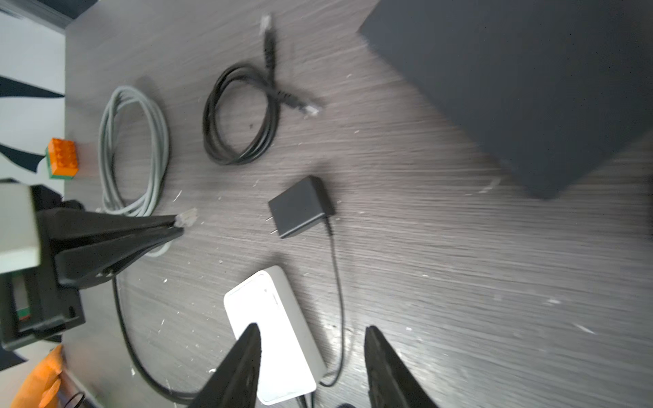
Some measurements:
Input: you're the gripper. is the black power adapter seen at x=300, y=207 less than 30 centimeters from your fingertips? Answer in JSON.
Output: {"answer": true}
